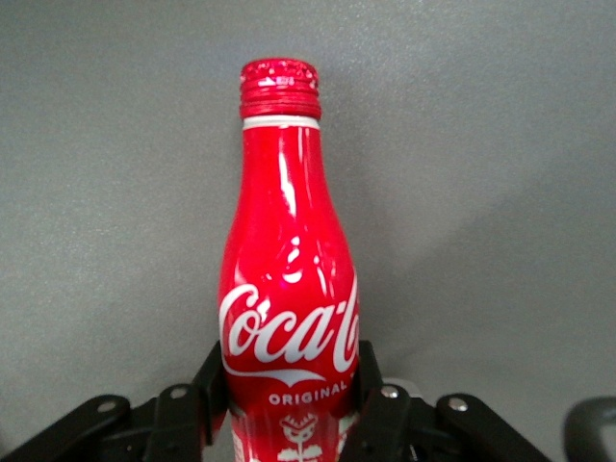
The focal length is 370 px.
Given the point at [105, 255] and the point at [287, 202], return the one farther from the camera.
the point at [105, 255]
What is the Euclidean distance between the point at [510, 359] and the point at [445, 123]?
11.3 centimetres
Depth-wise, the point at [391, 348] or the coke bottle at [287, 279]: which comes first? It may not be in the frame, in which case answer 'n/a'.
the coke bottle at [287, 279]
